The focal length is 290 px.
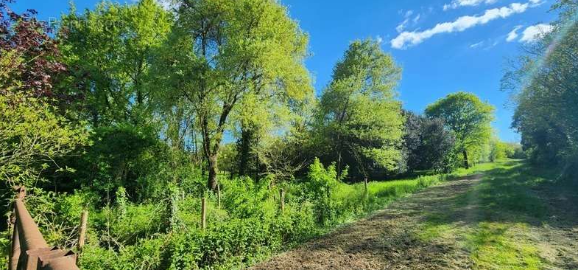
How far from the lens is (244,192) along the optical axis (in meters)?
9.15

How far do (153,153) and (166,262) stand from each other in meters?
7.61

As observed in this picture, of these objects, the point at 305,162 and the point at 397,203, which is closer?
the point at 397,203

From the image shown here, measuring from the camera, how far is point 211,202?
34.5ft

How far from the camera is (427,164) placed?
30.7 meters

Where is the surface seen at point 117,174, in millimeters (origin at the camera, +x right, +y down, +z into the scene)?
(-6677, 1532, 11122)

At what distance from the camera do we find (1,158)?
5.10 m

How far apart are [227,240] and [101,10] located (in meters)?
18.0

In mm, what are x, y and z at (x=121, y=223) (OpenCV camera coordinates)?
(-4231, 2245, 7235)

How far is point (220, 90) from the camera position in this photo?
1356 centimetres

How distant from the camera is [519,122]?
114ft

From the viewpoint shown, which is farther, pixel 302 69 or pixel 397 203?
pixel 302 69

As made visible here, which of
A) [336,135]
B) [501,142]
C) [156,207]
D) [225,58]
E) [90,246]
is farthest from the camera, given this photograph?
[501,142]

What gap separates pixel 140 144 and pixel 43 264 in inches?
475

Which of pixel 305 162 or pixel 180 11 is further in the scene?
pixel 305 162

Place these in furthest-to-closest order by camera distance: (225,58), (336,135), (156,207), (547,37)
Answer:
(336,135), (547,37), (225,58), (156,207)

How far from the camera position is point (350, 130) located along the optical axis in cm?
2104

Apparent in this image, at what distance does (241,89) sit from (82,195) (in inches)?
309

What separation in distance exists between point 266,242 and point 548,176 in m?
22.8

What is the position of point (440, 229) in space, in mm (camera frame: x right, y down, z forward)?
(4632, 2866, 8689)

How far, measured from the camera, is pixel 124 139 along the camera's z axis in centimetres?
1118

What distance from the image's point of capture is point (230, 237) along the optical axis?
6.55m

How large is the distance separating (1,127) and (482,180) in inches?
1051
